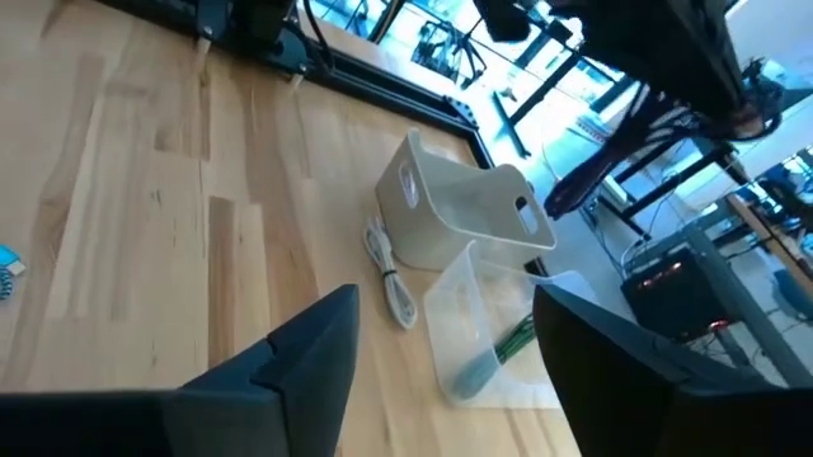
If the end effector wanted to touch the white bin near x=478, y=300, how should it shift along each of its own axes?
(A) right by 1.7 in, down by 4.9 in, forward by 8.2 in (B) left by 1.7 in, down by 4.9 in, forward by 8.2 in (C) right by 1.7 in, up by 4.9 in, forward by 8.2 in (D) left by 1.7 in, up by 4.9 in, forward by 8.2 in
A

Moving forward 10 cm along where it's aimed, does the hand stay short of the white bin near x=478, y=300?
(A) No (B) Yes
B

